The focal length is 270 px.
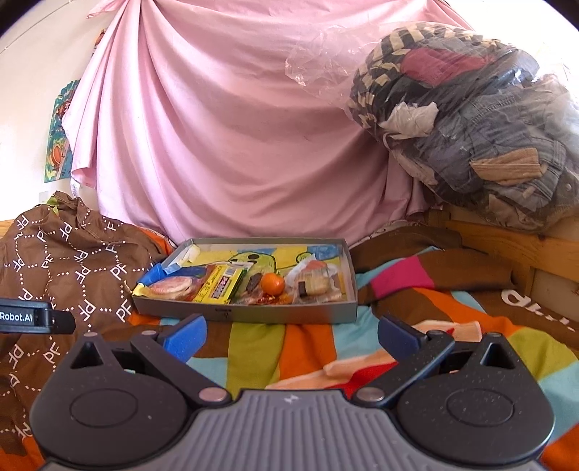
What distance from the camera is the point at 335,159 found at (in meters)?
0.600

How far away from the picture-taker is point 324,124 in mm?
616

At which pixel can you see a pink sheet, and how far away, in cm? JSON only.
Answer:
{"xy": [232, 145], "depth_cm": 60.2}

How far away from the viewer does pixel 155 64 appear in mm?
545

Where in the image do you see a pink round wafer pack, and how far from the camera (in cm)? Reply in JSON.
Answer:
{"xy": [170, 289], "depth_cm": 37.6}

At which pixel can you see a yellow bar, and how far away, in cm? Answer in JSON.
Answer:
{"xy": [221, 284], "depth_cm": 40.3}

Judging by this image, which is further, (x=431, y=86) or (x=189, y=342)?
(x=431, y=86)

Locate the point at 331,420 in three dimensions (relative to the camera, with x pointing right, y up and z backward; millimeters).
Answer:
(8, -35, -48)

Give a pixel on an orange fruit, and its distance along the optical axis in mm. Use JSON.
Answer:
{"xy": [272, 283], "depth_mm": 381}

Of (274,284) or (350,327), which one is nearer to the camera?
(350,327)

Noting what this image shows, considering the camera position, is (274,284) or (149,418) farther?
(274,284)

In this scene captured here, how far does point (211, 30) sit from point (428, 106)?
0.608m

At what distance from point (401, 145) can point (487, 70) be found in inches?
9.46

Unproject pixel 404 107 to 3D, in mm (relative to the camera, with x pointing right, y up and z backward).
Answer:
(188, 242, -378)

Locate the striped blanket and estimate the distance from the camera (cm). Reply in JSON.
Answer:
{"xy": [434, 312], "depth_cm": 29.0}

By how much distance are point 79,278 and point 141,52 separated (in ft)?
2.223

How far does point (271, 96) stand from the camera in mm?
592

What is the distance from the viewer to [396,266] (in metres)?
0.397

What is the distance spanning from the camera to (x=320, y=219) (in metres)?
0.608

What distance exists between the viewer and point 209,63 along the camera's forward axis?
0.567 meters

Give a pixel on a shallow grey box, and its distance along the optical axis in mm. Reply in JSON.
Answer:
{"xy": [246, 313], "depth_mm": 355}

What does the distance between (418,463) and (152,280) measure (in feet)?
1.589

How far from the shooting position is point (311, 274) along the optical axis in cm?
37.5
